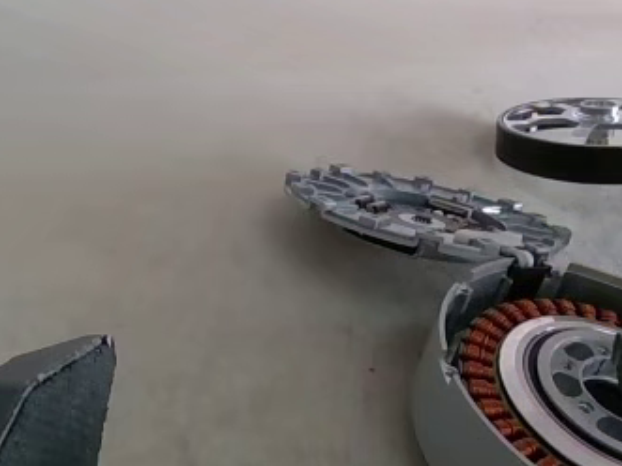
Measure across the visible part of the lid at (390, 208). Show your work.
Actual size ≈ 7.5 cm
Edge pixels: (287, 180), (555, 253)
Size in pixels = sqrt((555 - 287)^2 + (253 - 180)^2) = 278 px
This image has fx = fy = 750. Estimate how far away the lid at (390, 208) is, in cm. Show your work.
Distance = focal length * actual size / size in pixels = 750 * 7.5 / 278 = 20.2 cm
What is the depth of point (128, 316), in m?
0.17
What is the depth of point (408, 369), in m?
0.18
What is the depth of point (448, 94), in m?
0.34
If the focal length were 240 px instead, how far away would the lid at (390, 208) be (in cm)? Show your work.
Distance = focal length * actual size / size in pixels = 240 * 7.5 / 278 = 6.5 cm
